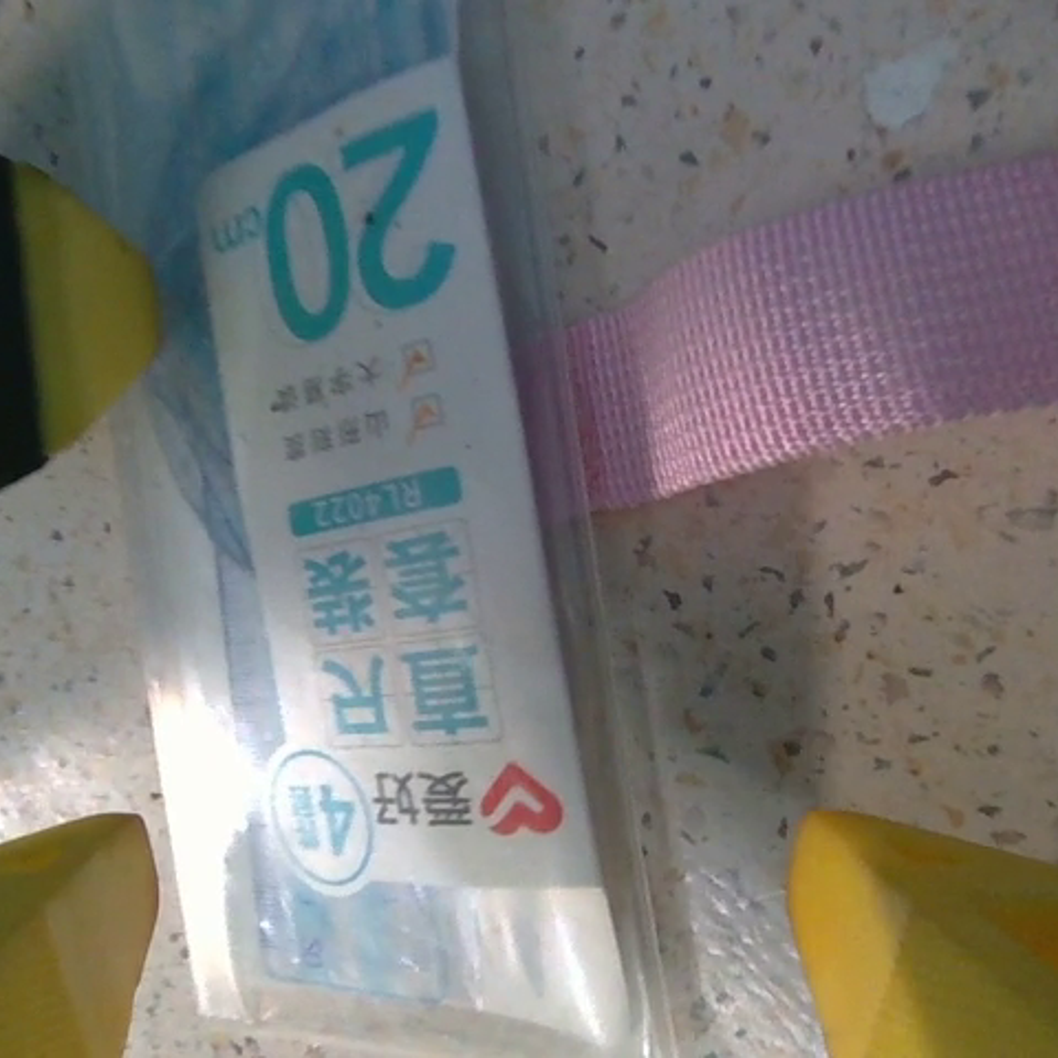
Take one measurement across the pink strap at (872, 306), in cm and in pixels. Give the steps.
Actual span ≈ 2.7 cm
Edge pixels: (849, 202), (899, 428)
Span in the image = √((899 − 849)² + (428 − 202)²) = 231 px
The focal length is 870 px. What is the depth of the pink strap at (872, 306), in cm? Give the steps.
Distance = focal length × actual span ÷ span in the image = 870 × 2.7 ÷ 231 = 10.2 cm
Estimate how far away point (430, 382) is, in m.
0.119
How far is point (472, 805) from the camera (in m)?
0.124
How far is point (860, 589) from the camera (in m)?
0.102
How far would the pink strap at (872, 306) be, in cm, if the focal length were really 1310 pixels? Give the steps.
Distance = focal length × actual span ÷ span in the image = 1310 × 2.7 ÷ 231 = 15.3 cm
